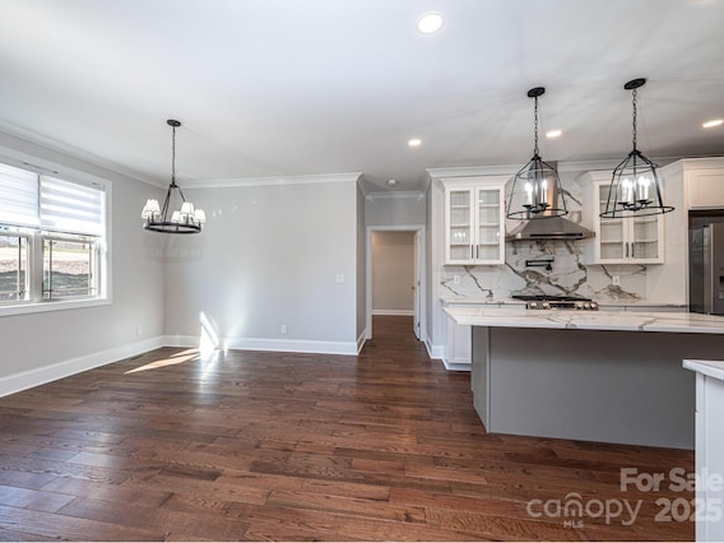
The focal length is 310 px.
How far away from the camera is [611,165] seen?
4246 mm

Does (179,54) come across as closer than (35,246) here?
Yes

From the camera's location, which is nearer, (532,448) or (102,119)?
(532,448)

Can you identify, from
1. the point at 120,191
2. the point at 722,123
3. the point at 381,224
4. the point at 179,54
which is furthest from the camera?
the point at 381,224

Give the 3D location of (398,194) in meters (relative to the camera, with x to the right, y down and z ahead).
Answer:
(0.63, -1.39, 5.62)

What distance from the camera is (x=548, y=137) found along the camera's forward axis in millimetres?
3451

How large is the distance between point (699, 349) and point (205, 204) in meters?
5.83

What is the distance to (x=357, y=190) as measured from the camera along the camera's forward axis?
4.80m

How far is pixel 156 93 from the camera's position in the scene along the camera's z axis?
94.7 inches

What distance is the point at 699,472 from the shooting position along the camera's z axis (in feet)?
3.79

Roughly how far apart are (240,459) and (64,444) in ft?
4.48

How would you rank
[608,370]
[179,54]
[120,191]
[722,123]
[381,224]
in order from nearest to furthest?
1. [179,54]
2. [608,370]
3. [722,123]
4. [120,191]
5. [381,224]

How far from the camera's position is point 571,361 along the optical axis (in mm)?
2430

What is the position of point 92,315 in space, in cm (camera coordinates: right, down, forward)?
(-354, 57, 383)

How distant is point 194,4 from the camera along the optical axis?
1.60 m

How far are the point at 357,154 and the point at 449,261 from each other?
1.89 metres

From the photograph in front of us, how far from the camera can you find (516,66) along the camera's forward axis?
7.30 ft

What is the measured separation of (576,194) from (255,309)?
492 cm

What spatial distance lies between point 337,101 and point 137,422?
3181 mm

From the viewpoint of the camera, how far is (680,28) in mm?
1925

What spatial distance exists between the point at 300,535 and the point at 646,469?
222 centimetres

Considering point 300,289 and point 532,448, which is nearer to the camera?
point 532,448

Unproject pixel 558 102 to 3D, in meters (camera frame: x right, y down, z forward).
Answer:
(1.66, -1.44, 2.73)
